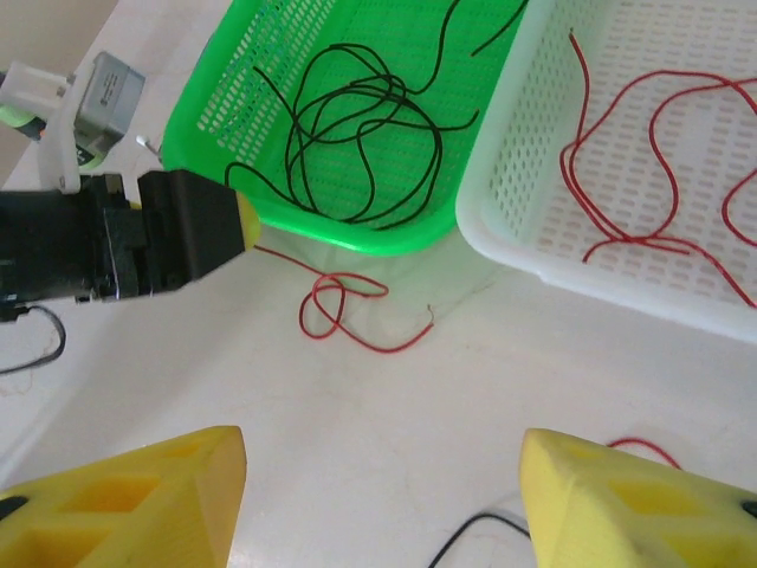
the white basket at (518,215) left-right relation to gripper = right
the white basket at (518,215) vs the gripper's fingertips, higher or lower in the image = higher
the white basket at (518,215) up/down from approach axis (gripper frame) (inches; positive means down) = 1.5
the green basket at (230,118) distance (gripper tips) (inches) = 15.4
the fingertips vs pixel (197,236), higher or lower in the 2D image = lower
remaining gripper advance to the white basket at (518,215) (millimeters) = 265
